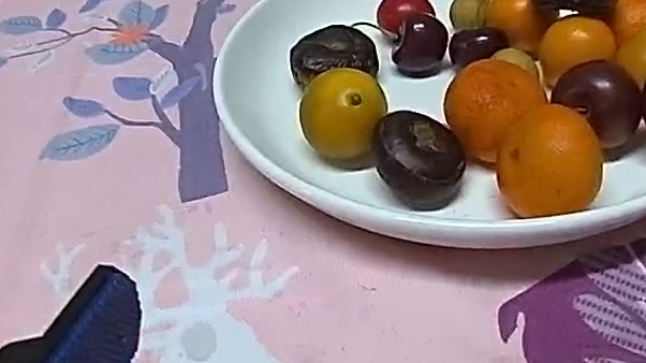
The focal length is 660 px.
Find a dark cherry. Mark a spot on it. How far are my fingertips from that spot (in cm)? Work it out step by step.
Where the fingertips would meet: pixel (403, 263), depth ~ 13.1 cm
Dark cherry: pixel (596, 88), depth ~ 25.6 cm
Ahead = object depth - fingertip depth = 25.6 - 13.1 = 12.5 cm
Right of the fingertips ~ 7.6 cm
Down from the fingertips ~ -3.6 cm
Distance = sqrt(ahead**2 + right**2 + down**2) = sqrt(12.5**2 + 7.6**2 + (-3.6)**2) = 15.1 cm
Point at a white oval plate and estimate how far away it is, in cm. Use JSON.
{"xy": [255, 88], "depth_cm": 30.7}
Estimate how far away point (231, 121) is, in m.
0.257
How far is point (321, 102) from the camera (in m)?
0.257
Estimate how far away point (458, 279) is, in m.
0.227
